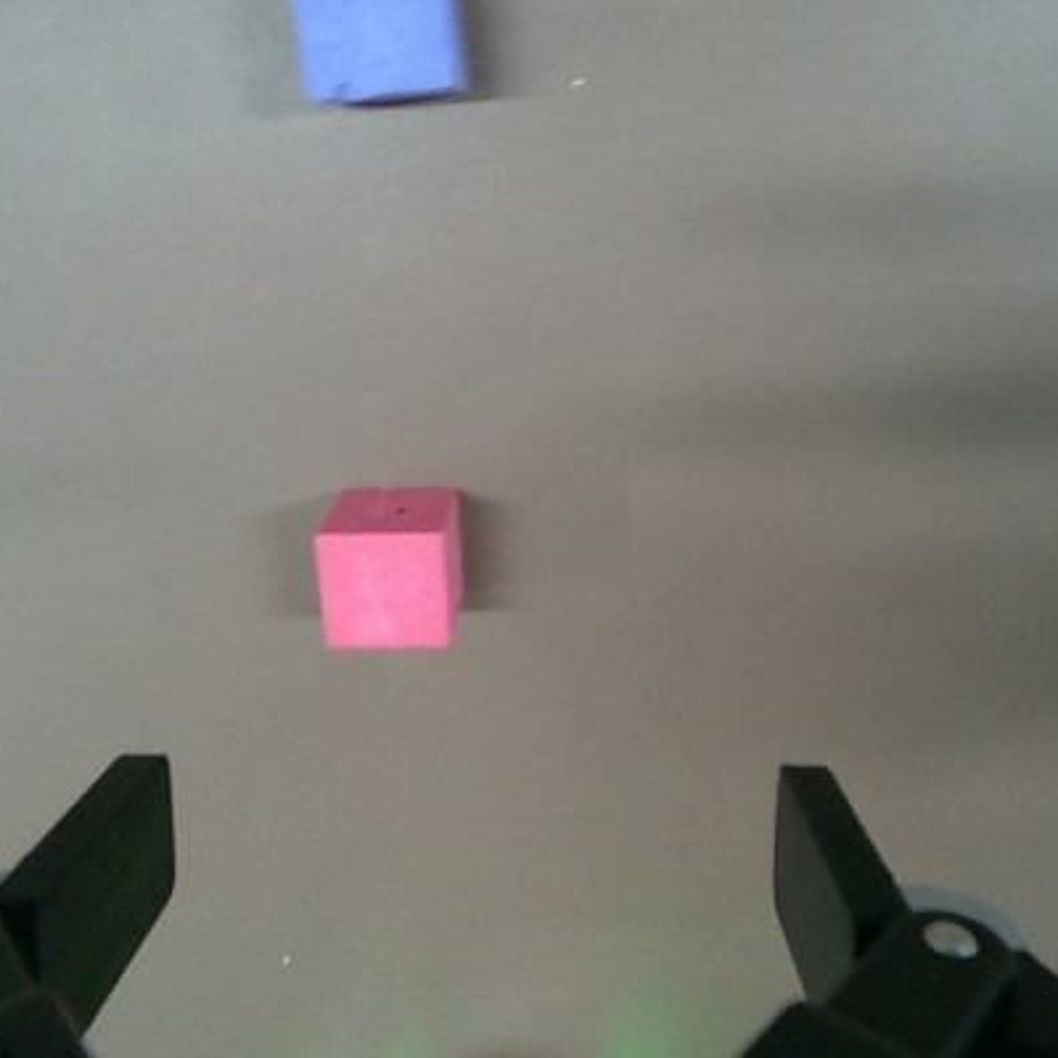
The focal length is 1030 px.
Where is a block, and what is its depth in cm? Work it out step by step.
Location: (376, 1)
Edge pixels: (298, 29), (458, 10)
Span in the image = √((458 − 298)² + (29 − 10)²) = 161 px
Actual span ≈ 6.5 cm
Distance from the camera = focal length × actual span ÷ span in the image = 1030 × 6.5 ÷ 161 = 41.6 cm
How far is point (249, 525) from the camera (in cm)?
53.7
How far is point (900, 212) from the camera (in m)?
0.482
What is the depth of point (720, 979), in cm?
61.4
